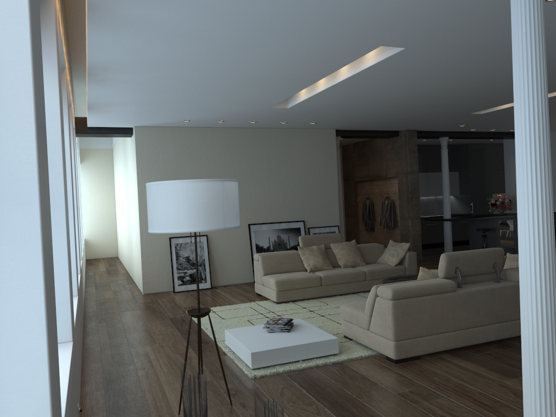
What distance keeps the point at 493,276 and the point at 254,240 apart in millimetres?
4942

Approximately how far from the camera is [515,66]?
2.52 meters

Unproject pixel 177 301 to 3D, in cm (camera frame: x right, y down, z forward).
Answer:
(-162, 151, 781)

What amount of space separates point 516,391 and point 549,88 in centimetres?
504

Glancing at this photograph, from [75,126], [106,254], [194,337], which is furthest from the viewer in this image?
[106,254]

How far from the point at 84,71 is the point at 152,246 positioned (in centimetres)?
325

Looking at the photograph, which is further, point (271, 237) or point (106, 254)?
point (106, 254)

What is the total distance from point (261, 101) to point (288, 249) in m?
3.49

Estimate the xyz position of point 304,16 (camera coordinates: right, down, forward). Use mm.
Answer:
(208, -1520, 3812)

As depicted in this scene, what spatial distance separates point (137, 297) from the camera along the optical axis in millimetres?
8307

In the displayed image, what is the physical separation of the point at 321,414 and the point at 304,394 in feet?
1.26

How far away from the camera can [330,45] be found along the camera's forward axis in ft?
15.0

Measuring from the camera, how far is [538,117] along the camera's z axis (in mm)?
2440

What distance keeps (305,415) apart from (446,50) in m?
3.73

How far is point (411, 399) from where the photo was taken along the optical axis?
3647 millimetres

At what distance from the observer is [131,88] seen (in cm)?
582

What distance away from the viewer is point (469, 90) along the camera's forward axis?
22.6 ft

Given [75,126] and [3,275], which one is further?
[75,126]

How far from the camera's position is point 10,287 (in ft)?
4.80

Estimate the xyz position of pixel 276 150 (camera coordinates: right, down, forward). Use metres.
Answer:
(-0.03, -1.14, 9.52)

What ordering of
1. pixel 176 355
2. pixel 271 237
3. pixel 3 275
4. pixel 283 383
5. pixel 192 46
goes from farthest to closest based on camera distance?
1. pixel 271 237
2. pixel 176 355
3. pixel 192 46
4. pixel 283 383
5. pixel 3 275

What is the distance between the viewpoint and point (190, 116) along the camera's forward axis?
25.8 feet
